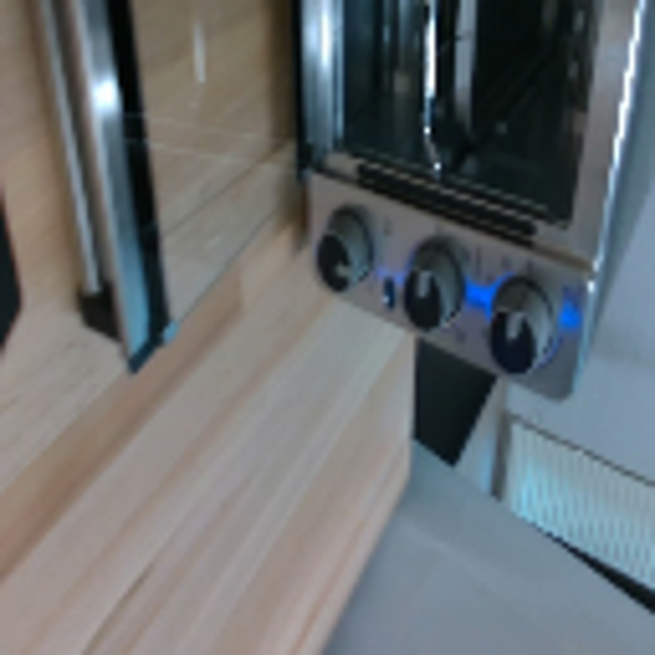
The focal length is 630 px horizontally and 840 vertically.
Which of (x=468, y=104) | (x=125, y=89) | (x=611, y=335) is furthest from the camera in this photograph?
(x=611, y=335)

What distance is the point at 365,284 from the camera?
0.44m

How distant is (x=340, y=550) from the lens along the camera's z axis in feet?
2.31

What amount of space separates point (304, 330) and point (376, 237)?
0.13 m

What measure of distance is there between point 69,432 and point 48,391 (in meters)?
0.02

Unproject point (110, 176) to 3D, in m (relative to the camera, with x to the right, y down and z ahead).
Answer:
(-0.097, -0.049, 0.281)

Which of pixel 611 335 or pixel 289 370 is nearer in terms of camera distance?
pixel 289 370

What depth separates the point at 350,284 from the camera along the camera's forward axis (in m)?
0.42

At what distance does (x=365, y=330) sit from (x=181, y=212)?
1.042 feet

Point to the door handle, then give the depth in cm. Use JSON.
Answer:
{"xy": [115, 181], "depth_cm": 28.5}

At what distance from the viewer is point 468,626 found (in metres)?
0.77

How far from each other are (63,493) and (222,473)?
0.14 meters

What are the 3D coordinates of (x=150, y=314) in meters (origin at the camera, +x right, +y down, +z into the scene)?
(-0.090, -0.004, 0.322)

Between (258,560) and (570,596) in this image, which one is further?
(570,596)

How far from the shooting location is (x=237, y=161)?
0.38 m

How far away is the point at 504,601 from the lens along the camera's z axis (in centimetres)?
79.8

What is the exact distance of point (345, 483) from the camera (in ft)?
2.22

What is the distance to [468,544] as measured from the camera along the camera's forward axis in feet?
2.78
